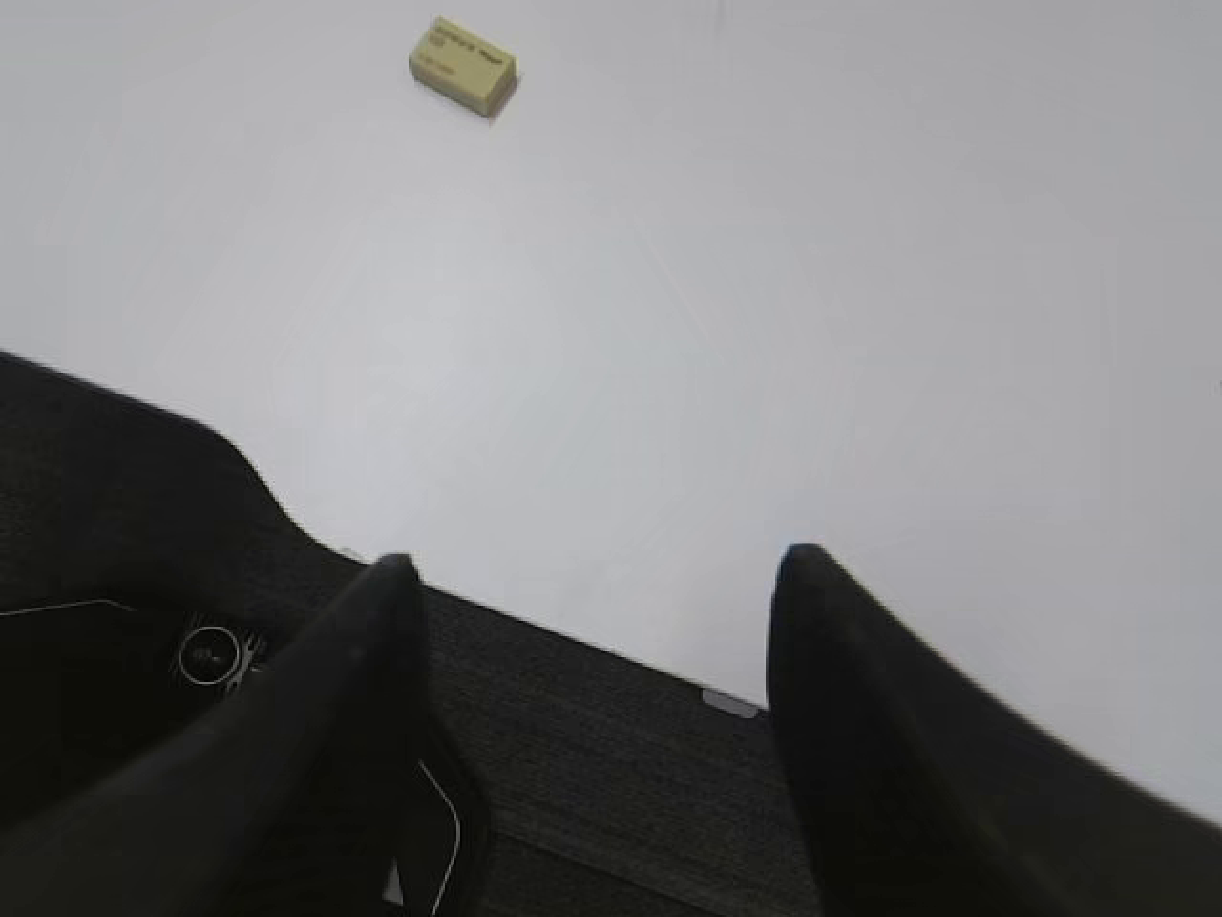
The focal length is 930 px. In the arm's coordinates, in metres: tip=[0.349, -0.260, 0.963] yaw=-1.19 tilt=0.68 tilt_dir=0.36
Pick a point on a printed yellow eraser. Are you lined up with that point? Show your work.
Printed yellow eraser: pixel (451, 58)
Where the gripper would land if it went straight down: (586, 646)
Gap right in the image ≈ -0.047 m
Gap up in the image ≈ 0.201 m
Image right, in the arm's axes = (cos(yaw), sin(yaw)) = (cos(-1.19), sin(-1.19)) = (0.372, -0.928)
Image up, in the arm's axes = (-sin(yaw), cos(yaw)) = (0.928, 0.372)
Move = gap right × image right + gap up × image up = -0.047 × (0.372, -0.928) + 0.201 × (0.928, 0.372) = (0.169, 0.118) m
Goal = tip + move = (0.349, -0.260) + (0.169, 0.118) = (0.518, -0.142) m
Length of the move = √(0.169² + 0.118²) = 0.206 m
Lined up (within 0.02 m)? 0.206 ≥ 0.02, so no
